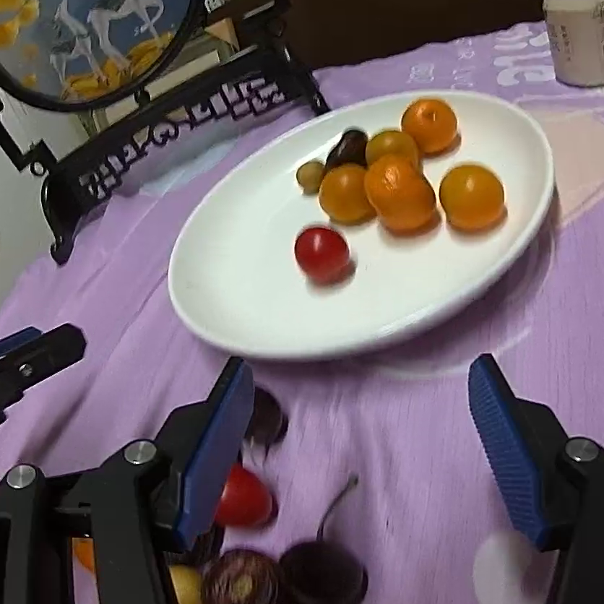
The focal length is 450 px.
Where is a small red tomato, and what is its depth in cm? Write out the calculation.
Position in the image: (319, 247)
Edge pixels: (322, 226), (322, 284)
Size in pixels = 284 - 226 = 58 px
Real size: about 3.3 cm
Depth = focal length * real size / size in pixels = 450 * 3.3 / 58 = 25.6 cm
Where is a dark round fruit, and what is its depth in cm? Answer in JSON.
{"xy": [327, 576], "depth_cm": 12.0}
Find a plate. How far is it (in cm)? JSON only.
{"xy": [239, 290], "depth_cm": 28.1}
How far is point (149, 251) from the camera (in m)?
0.389
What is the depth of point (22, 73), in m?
0.380
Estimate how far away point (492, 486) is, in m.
0.147
